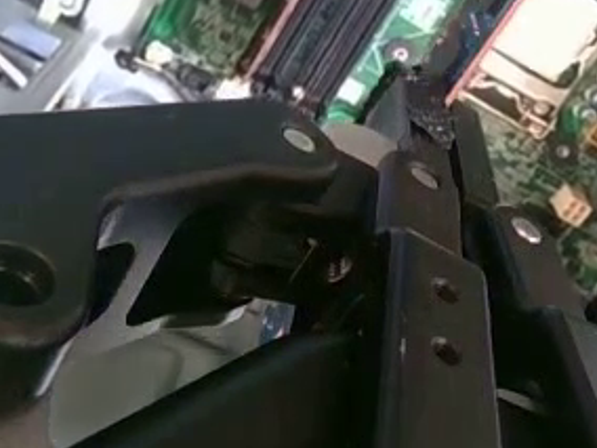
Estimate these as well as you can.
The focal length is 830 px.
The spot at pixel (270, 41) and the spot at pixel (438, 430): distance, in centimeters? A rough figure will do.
22

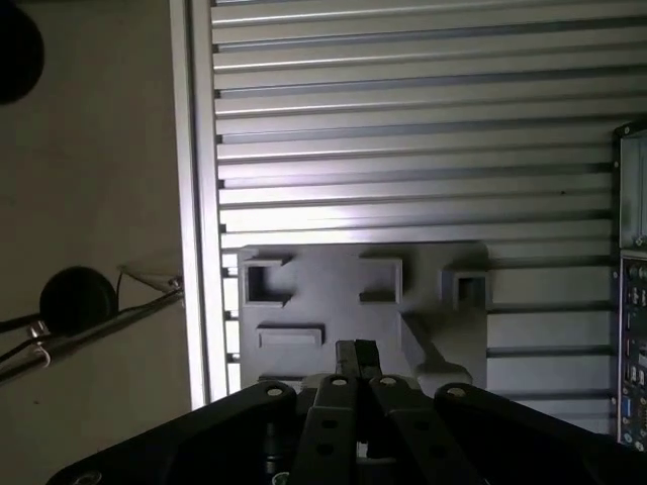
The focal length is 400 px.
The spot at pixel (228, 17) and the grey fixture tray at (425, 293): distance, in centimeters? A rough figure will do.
30

